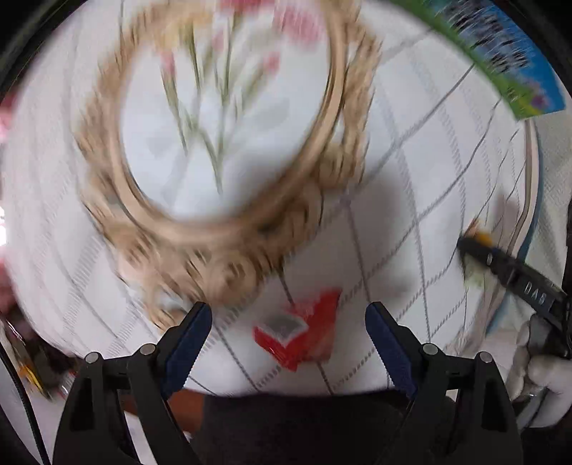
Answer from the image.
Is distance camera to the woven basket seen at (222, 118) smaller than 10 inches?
yes

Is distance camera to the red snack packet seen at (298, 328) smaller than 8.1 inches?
yes

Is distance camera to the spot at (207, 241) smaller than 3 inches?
no

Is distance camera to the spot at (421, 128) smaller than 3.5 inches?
no

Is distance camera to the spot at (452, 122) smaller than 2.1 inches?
no

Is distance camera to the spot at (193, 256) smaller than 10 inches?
yes

